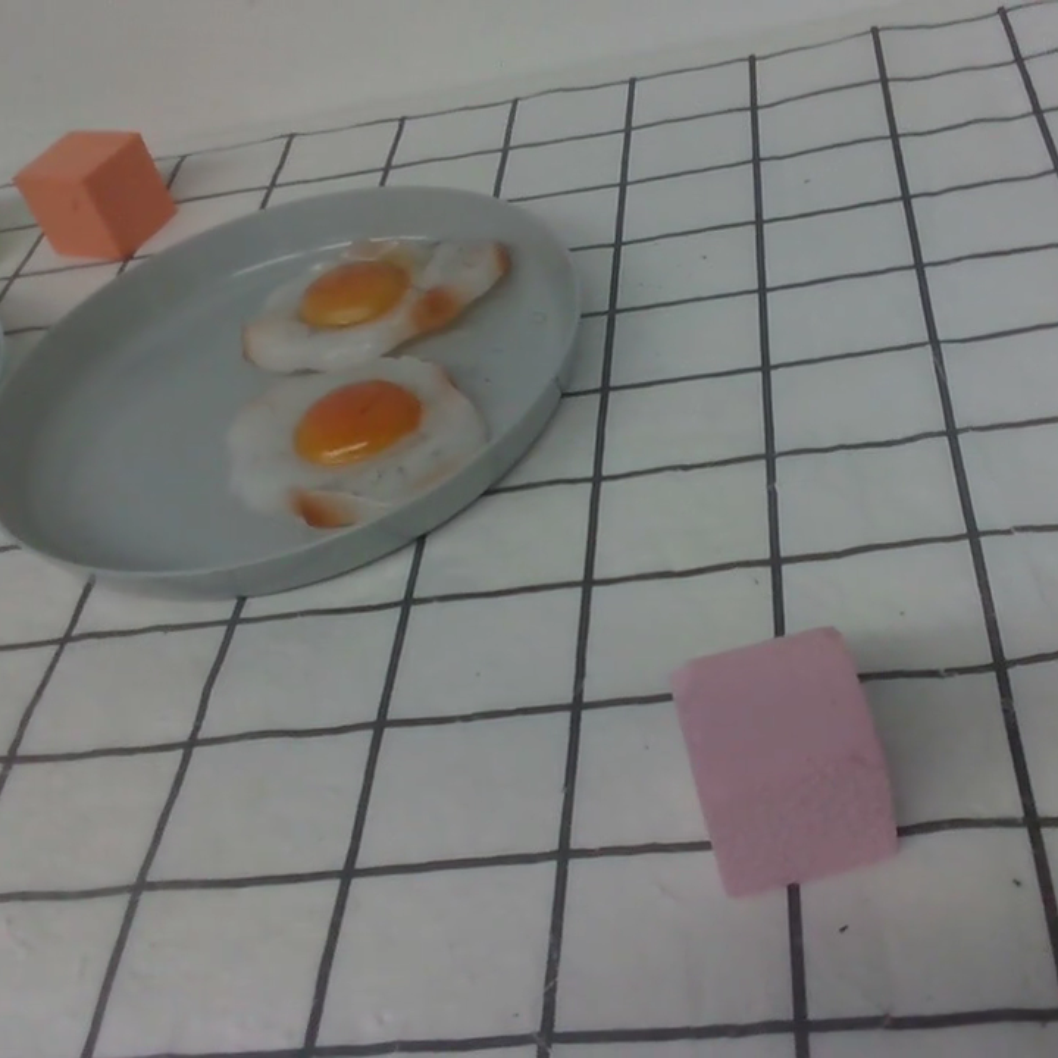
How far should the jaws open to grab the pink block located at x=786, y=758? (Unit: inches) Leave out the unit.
1.4
